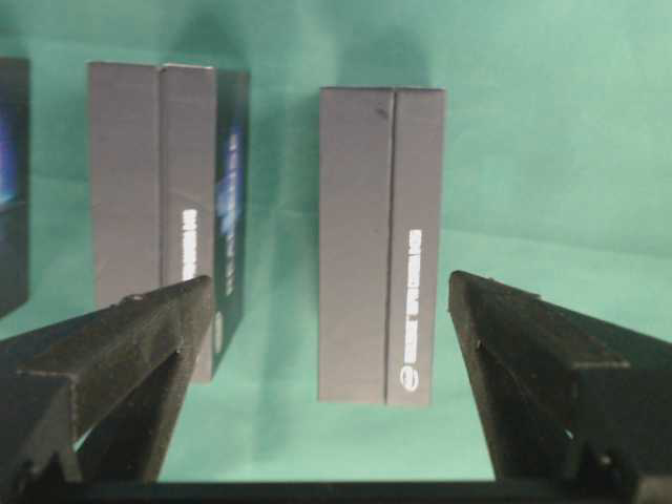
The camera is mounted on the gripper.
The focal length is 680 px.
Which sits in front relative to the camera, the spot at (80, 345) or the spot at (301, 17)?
the spot at (80, 345)
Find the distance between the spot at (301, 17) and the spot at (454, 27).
roughly 3 inches
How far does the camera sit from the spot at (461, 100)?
roughly 14 inches
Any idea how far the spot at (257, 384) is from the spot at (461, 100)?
roughly 8 inches
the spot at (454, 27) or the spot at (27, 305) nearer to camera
the spot at (454, 27)
